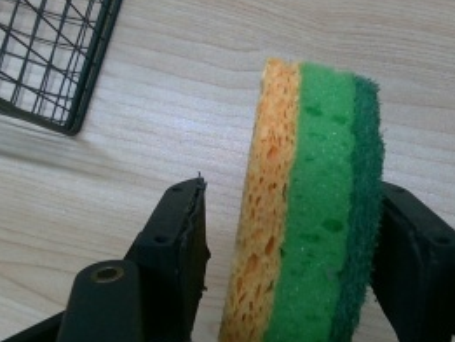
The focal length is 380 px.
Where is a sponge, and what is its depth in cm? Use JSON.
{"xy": [311, 205], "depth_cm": 7.0}
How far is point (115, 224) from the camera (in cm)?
17.5
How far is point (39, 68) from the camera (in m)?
0.183
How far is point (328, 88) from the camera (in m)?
0.078
